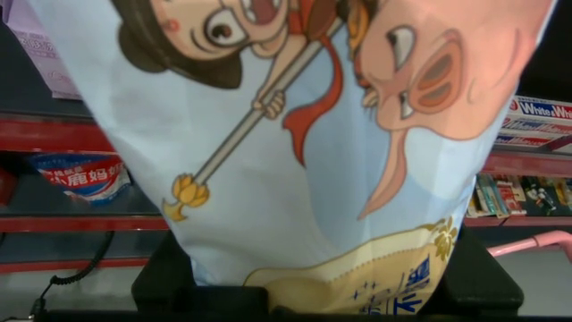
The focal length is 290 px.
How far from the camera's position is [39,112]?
0.33 m

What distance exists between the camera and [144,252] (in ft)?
3.32

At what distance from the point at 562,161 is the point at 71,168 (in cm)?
92.8

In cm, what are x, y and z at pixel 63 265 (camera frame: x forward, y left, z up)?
(95.3, 70.6, -33.9)

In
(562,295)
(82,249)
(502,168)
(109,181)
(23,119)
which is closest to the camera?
(23,119)

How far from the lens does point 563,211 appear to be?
1052 millimetres

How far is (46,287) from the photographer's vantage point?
951 millimetres

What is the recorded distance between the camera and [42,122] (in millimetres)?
328

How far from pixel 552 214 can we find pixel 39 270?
175.1 cm

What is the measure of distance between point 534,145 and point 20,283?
4.624ft

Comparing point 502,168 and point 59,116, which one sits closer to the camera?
point 59,116

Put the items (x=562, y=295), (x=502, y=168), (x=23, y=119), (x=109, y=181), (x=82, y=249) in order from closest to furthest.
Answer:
(x=23, y=119) < (x=502, y=168) < (x=109, y=181) < (x=82, y=249) < (x=562, y=295)

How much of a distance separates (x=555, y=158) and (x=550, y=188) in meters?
0.78

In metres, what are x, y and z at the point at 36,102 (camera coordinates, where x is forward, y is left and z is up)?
(0.335, 0.279, 0.066)

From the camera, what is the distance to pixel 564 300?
4.239 feet

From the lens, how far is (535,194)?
3.455 ft

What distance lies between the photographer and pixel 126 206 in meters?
0.70

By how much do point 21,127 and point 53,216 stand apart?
43.1 cm

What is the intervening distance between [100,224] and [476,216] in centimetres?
105.3

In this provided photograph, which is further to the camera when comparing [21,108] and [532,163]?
[532,163]

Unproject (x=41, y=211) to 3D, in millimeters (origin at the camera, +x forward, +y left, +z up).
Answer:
(654, 534, -113)

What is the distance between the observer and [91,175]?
61.3 cm

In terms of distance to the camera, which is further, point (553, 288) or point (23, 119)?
point (553, 288)
